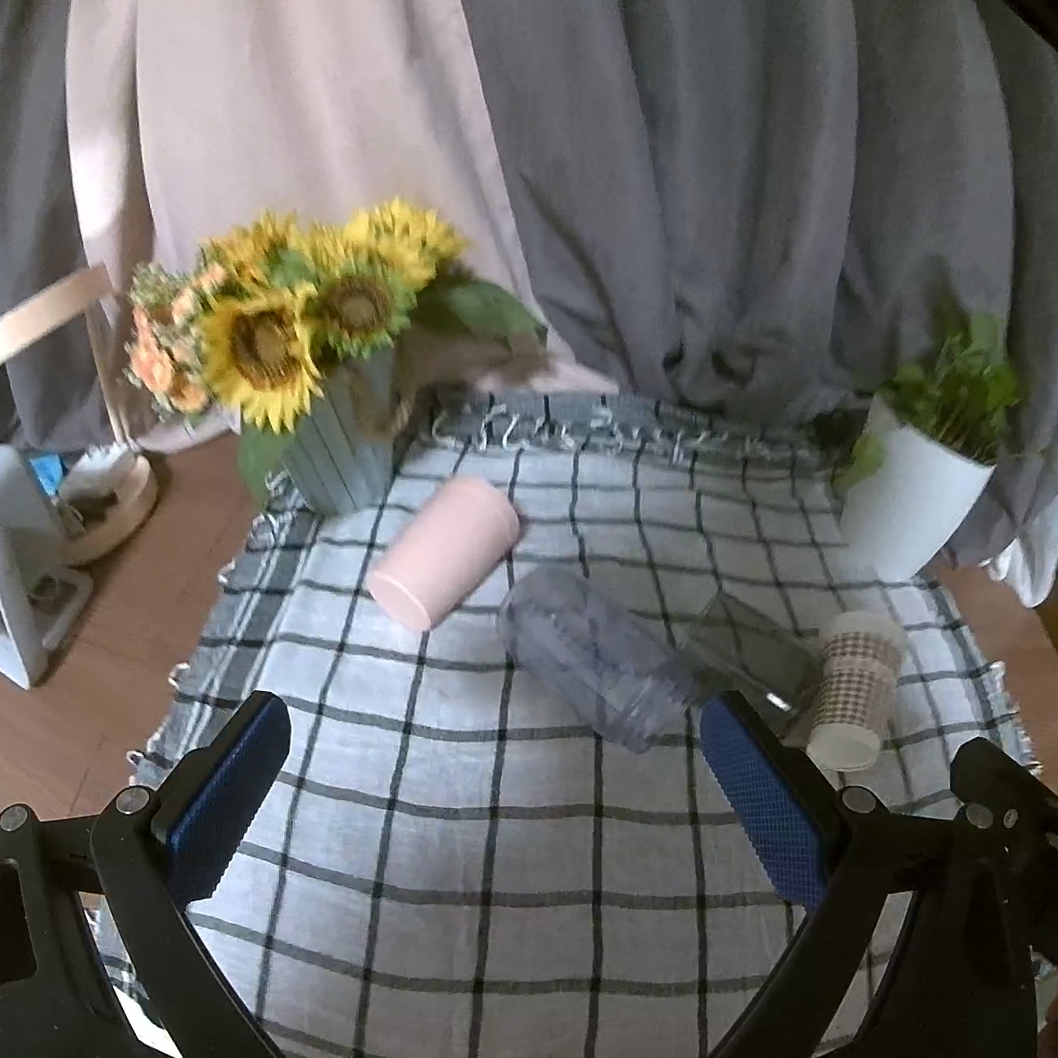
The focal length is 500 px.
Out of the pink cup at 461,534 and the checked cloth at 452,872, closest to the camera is the checked cloth.
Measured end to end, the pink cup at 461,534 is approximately 12 cm.
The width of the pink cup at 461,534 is 7 cm.
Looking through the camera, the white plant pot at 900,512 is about 33 cm away.
